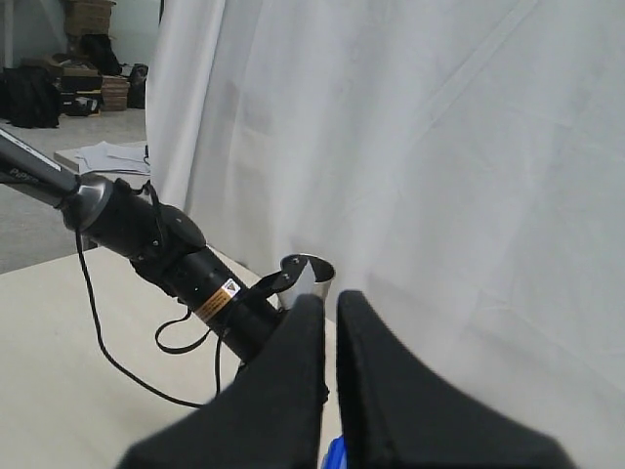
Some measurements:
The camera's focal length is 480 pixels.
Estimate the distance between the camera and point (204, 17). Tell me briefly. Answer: About 88.7 cm.
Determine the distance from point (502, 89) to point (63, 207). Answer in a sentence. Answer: The distance is about 55.1 cm.
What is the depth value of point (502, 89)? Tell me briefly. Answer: Roughly 65.1 cm from the viewpoint.
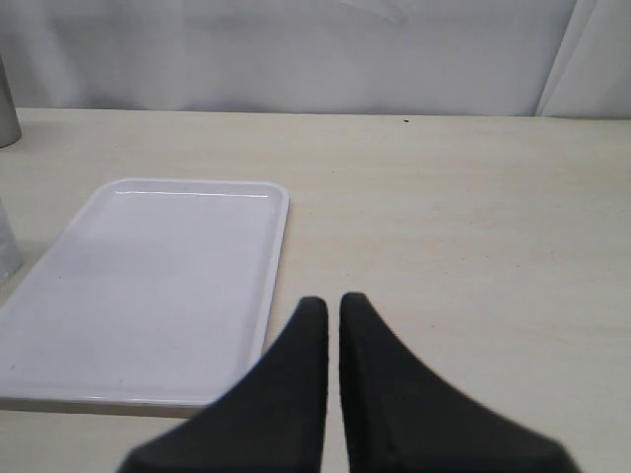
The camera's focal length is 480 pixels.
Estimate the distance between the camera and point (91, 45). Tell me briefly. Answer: About 65.1 cm.
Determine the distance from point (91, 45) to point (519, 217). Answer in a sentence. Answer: The distance is about 57.2 cm.
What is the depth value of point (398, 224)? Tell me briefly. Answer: Roughly 45.0 cm from the viewpoint.
